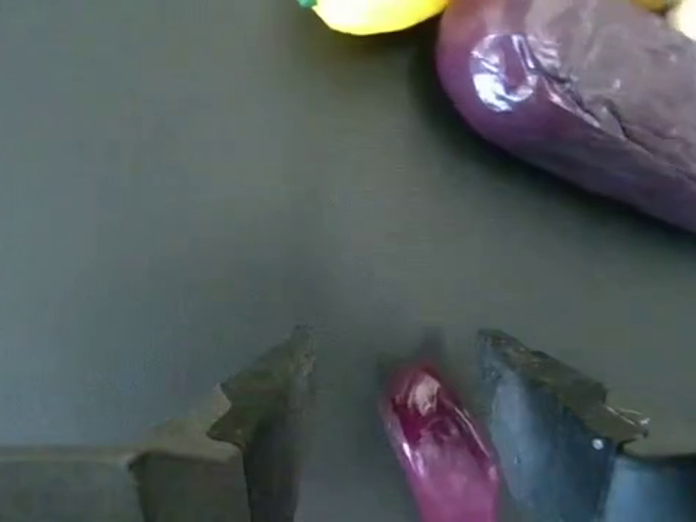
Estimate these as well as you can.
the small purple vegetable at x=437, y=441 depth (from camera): 0.118 m
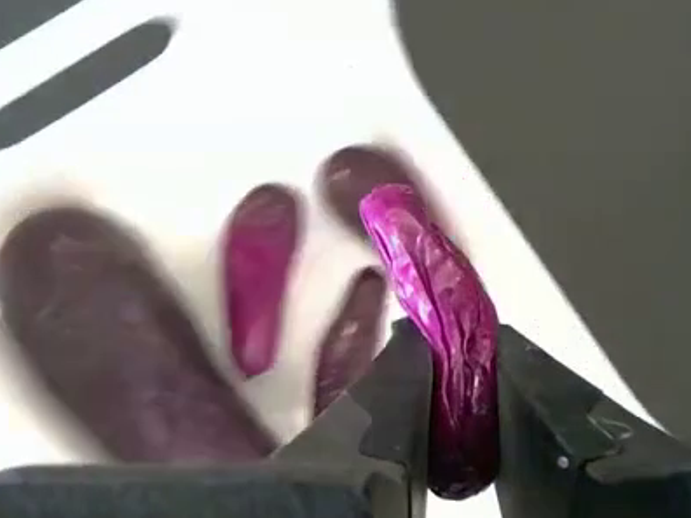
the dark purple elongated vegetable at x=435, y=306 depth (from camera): 0.092 m
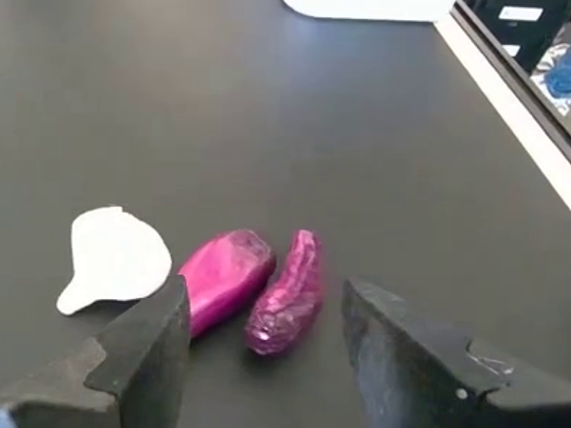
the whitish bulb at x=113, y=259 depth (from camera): 0.166 m
